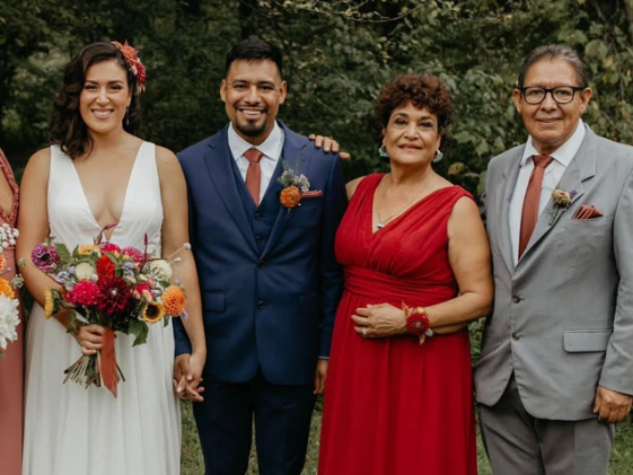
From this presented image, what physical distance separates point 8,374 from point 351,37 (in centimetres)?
551

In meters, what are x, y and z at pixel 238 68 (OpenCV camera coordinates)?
(-0.33, -0.71, 4.45)

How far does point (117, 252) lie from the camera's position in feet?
13.0

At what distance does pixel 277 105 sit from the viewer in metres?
4.52

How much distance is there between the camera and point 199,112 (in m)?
9.89

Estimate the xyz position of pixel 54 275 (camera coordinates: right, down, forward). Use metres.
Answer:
(-1.00, 0.14, 3.96)

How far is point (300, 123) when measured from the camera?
9223 millimetres

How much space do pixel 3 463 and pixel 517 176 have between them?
2.38 metres

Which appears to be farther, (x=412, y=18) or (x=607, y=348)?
(x=412, y=18)

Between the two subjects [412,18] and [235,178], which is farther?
[412,18]

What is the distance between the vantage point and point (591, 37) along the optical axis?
30.3ft

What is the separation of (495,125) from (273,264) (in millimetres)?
4736

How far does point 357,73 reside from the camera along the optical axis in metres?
8.98

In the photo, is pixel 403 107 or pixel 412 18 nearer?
pixel 403 107

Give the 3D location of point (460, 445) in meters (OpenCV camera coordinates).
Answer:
(0.58, 0.84, 4.28)

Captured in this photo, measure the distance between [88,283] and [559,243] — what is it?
5.79 ft

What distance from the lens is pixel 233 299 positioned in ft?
14.5

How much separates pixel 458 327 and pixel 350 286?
468 millimetres

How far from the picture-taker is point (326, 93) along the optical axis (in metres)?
9.05

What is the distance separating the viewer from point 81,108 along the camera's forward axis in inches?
169

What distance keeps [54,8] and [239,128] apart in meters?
5.78
